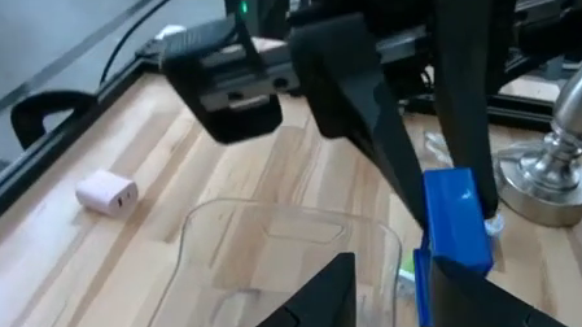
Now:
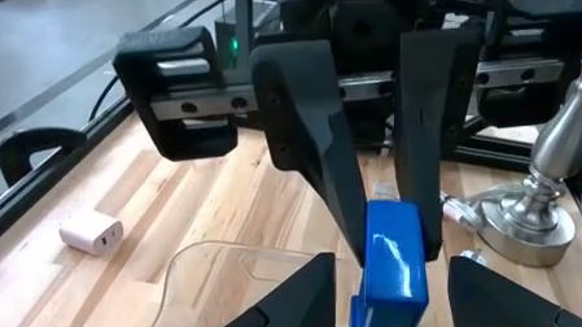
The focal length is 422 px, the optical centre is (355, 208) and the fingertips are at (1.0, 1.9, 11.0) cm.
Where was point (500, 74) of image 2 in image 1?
[539, 9]
